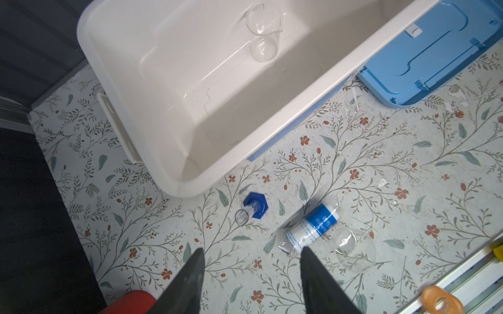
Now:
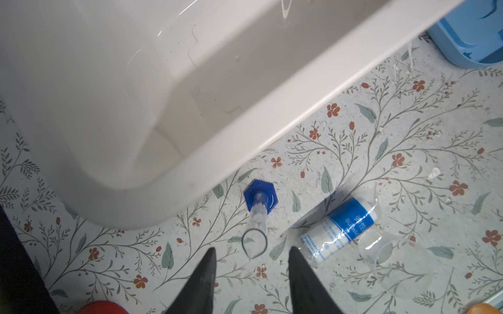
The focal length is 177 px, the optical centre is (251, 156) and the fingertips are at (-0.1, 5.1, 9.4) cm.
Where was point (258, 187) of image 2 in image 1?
[254, 197]
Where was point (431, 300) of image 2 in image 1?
[391, 284]
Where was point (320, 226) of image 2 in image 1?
[299, 225]
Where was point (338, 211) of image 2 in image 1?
[312, 213]
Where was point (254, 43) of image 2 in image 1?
[250, 96]
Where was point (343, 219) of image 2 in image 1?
[314, 219]
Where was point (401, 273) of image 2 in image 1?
[365, 262]
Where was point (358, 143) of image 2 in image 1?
[324, 163]
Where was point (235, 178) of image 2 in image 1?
[237, 192]
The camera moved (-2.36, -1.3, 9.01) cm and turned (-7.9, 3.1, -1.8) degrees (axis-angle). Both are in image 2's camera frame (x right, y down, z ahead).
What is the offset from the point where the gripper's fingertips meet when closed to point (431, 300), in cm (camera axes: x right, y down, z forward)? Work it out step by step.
In image 1: (391, 284)
Lens distortion: small
Corrected for the turn = (391, 284) rotated by (7.9, -3.1, 1.8) degrees = (362, 250)
Parallax in x = 362 − 431 = -69 px
Pixels from centre = 362 − 251 = 111 px
Depth = (focal length × move right − pixels from centre × move ahead) ÷ parallax = (177 × (-2.36) − 111 × 9.01) ÷ (-69) = (-417.72 − 1000.11) ÷ (-69) = -1417.83 ÷ (-69) = 20.5 cm
Right of the camera ≈ 20.9 cm
Down from the camera ≈ 15.6 cm
Offset = (right, down, depth) − fingertips = (20.9, 15.6, 20.5) − (-0.1, 5.1, 9.4) = (21.0, 10.5, 11.1) cm
Would closing now pinch that exact spot? no
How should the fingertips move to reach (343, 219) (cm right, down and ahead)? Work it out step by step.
In image 1: (314, 219)
Lens distortion: small
Corrected for the turn = (314, 219) rotated by (7.9, -3.1, 1.8) degrees = (300, 193)
Parallax in x = 300 − 343 = -43 px
Pixels from centre = 300 − 251 = 49 px
Depth = (focal length × move right − pixels from centre × move ahead) ÷ parallax = (177 × (-2.36) − 49 × 9.01) ÷ (-43) = (-417.72 − 441.49) ÷ (-43) = -859.21 ÷ (-43) = 20.0 cm
Right of the camera ≈ 10.4 cm
Down from the camera ≈ 6.6 cm
Offset = (right, down, depth) − fingertips = (10.4, 6.6, 20.0) − (-0.1, 5.1, 9.4) = (10.5, 1.5, 10.6) cm
Would closing now pinch that exact spot? no
